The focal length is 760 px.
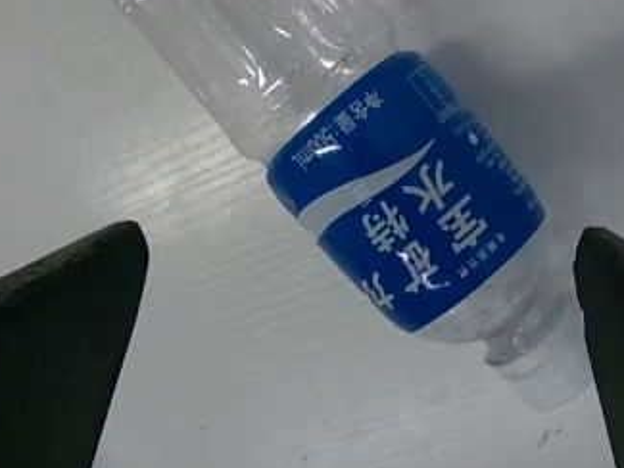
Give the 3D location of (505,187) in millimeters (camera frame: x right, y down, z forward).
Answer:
(55, -13, 211)

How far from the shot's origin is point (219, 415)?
318 millimetres

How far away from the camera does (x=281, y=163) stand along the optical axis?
222mm

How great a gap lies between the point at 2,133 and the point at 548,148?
0.218 metres

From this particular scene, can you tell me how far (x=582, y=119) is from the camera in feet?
0.801

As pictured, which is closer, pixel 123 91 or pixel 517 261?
pixel 517 261

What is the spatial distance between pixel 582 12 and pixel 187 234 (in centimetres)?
16.9

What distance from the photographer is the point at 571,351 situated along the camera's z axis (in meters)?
0.256

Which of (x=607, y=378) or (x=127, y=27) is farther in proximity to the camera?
(x=127, y=27)

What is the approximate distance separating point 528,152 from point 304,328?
109 millimetres

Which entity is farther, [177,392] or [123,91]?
[177,392]

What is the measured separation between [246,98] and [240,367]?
0.107 metres

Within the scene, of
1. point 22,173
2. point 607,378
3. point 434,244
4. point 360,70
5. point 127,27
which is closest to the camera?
point 607,378

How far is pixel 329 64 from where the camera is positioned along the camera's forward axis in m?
0.266

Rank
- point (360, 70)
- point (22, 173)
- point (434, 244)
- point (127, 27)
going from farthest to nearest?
point (22, 173) → point (127, 27) → point (360, 70) → point (434, 244)

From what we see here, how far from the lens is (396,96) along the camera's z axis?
0.207m

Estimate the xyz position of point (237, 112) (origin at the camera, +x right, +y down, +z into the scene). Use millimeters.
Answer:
(-28, -46, 283)

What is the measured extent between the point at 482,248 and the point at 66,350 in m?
0.121

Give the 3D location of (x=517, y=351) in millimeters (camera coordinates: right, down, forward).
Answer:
(65, 37, 238)

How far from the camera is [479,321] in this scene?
0.221 meters

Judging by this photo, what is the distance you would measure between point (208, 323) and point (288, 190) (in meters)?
0.104

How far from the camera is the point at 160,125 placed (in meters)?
0.295

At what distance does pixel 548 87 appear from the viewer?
0.245 m
